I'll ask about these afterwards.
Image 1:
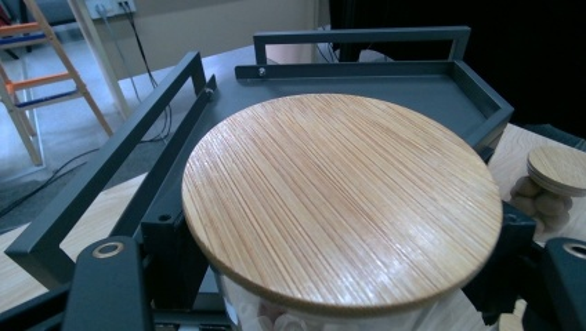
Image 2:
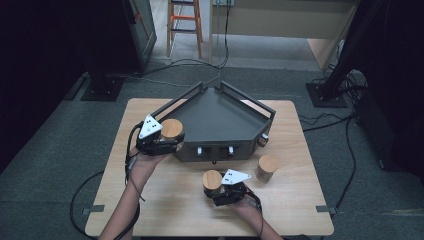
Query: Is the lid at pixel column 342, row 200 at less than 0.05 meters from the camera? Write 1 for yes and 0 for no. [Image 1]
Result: 0
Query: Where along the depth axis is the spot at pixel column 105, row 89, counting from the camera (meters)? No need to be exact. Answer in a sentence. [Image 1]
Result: The camera is separated from the spot at pixel column 105, row 89 by 2.40 meters.
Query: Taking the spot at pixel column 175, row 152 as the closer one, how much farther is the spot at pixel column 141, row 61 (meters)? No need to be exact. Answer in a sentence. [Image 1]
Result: Behind the spot at pixel column 175, row 152, at a greater camera distance, sits the spot at pixel column 141, row 61, by 1.46 meters.
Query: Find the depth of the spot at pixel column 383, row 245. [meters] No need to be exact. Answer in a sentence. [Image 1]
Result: The spot at pixel column 383, row 245 lies at roughly 0.06 meters from the camera.
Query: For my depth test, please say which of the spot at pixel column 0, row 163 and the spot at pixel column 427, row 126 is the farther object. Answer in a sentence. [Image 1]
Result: Seen from the camera, of the spot at pixel column 0, row 163 and the spot at pixel column 427, row 126 the further one is the spot at pixel column 0, row 163.
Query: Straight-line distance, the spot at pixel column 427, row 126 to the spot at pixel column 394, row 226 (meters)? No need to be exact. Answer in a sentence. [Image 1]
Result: The distance of the spot at pixel column 427, row 126 from the spot at pixel column 394, row 226 is about 0.04 meters.
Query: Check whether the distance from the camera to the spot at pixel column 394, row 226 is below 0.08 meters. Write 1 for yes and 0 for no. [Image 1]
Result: 1
